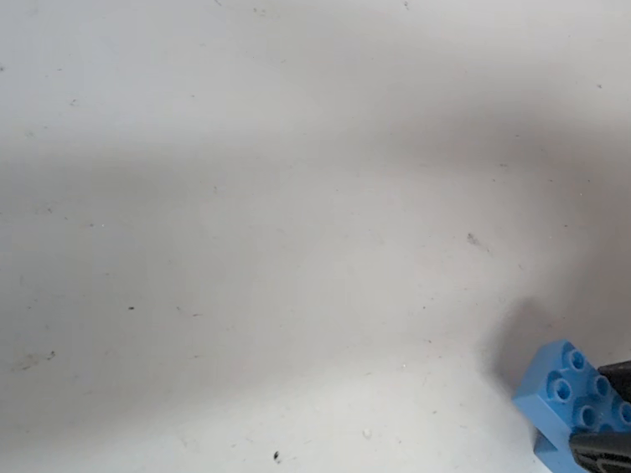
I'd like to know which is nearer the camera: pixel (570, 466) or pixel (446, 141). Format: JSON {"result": "pixel (570, 466)"}
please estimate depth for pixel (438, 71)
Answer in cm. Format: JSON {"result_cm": 31.7}
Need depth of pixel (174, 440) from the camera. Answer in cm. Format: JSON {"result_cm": 21.7}
